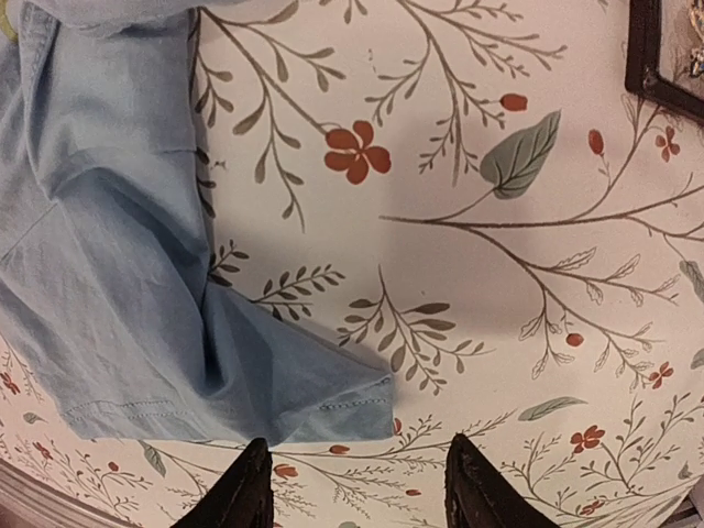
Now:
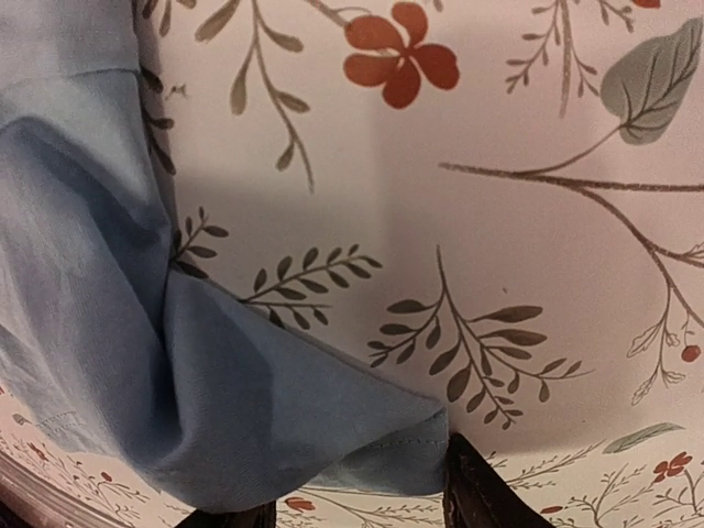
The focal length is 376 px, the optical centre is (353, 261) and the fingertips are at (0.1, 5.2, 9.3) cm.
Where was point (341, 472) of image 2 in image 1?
[319, 427]
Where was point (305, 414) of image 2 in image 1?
[294, 379]
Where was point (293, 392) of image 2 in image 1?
[285, 365]
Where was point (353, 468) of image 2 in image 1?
[327, 422]
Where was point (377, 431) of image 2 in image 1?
[343, 391]
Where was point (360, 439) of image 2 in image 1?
[332, 396]
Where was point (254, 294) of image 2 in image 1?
[263, 296]
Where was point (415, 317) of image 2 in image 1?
[366, 310]
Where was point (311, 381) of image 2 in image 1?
[298, 357]
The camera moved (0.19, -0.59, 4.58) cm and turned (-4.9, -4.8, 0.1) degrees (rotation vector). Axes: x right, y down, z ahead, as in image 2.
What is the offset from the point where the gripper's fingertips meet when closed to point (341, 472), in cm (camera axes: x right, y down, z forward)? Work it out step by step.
Same point in image 1: (319, 427)
Lens distortion: too large to triangulate
Estimated depth ≈ 9.0 cm
Right of the camera ≈ -0.3 cm
Down from the camera ≈ 5.7 cm
From the fingertips = (right, down, depth) - fingertips = (-0.3, 5.7, 9.0) - (0.1, 5.2, 9.3) = (-0.4, 0.5, -0.3) cm
Is that point where the fingertips would close? yes
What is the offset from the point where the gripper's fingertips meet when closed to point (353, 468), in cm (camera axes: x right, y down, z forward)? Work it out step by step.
Same point in image 1: (327, 422)
Lens distortion: too large to triangulate
Estimated depth ≈ 8.8 cm
Right of the camera ≈ 0.0 cm
Down from the camera ≈ 5.4 cm
From the fingertips = (right, down, depth) - fingertips = (0.0, 5.4, 8.8) - (0.1, 5.2, 9.3) = (-0.1, 0.2, -0.5) cm
Is that point where the fingertips would close? yes
